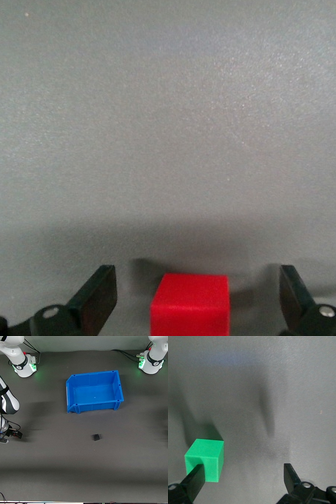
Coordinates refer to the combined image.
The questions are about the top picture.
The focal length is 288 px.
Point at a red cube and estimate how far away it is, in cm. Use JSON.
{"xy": [191, 311], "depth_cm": 11.2}
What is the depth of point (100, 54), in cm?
15.5
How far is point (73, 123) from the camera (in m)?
0.156
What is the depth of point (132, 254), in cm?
15.8
